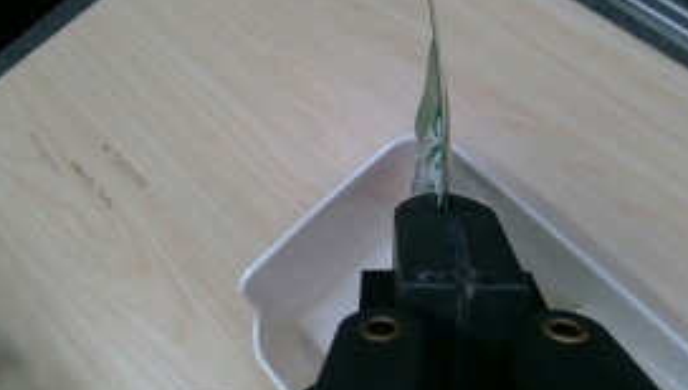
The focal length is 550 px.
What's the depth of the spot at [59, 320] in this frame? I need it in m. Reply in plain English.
Close to 0.364 m.
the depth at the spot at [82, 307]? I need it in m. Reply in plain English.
About 0.364 m from the camera.
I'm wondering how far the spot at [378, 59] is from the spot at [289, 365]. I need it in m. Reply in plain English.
Looks like 0.220 m.
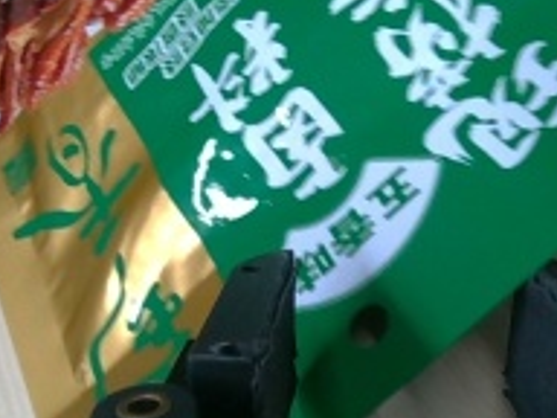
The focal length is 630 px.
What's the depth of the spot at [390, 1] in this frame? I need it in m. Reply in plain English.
Close to 0.139 m.
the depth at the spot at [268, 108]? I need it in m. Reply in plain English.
About 0.146 m from the camera.
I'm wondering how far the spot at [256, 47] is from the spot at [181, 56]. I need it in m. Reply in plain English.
Looks like 0.023 m.
